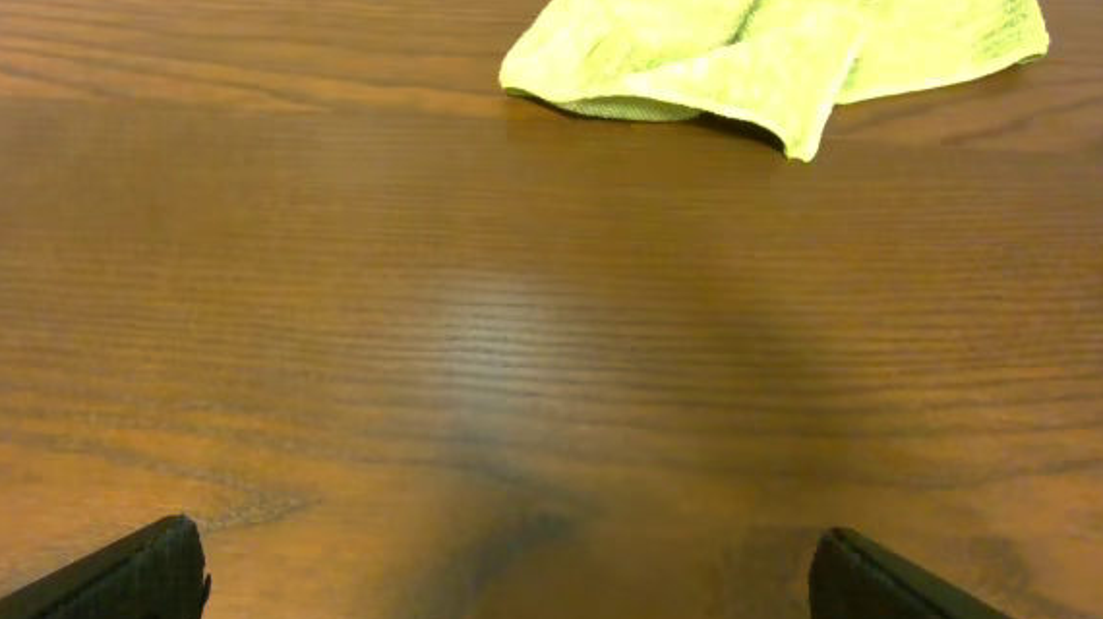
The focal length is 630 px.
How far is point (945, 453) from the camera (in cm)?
20.5
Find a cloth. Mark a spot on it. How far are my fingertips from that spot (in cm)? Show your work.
Where the fingertips would meet: pixel (500, 572), depth ~ 9.5 cm
Cloth: pixel (753, 60), depth ~ 26.1 cm
Ahead = object depth - fingertip depth = 26.1 - 9.5 = 16.6 cm
Right of the fingertips ~ 10.6 cm
Down from the fingertips ~ -15.2 cm
Distance = sqrt(ahead**2 + right**2 + down**2) = sqrt(16.6**2 + 10.6**2 + (-15.2)**2) = 24.9 cm
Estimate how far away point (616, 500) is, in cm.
19.6
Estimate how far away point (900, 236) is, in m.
0.254
